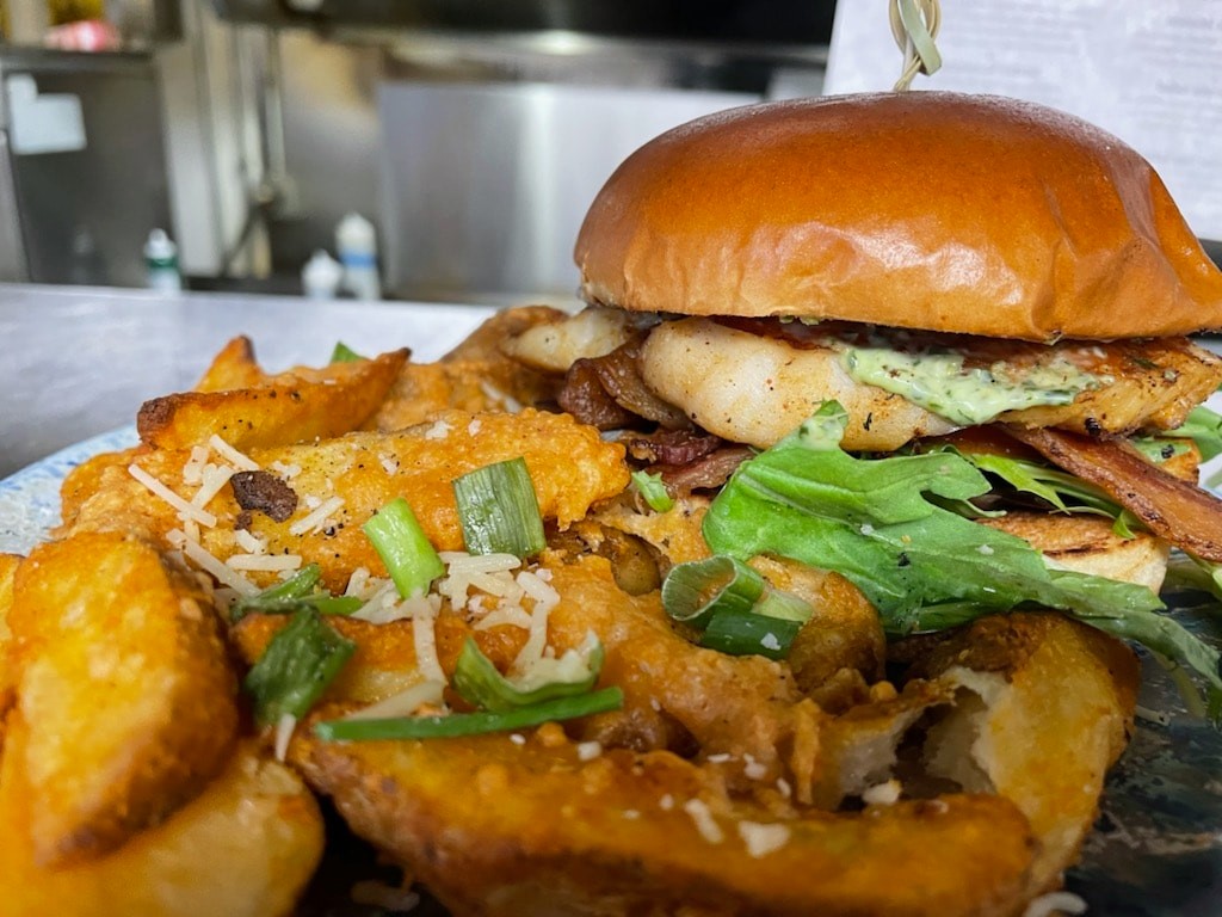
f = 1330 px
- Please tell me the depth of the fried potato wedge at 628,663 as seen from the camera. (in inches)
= 6.9
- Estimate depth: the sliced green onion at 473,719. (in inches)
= 6.4
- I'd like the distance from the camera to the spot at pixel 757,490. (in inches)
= 8.0
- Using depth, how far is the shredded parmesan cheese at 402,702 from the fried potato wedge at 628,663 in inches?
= 1.2
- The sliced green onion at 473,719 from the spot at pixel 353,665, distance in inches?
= 0.7
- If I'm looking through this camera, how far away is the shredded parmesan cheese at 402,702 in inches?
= 6.5
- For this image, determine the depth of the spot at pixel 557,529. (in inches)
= 8.2
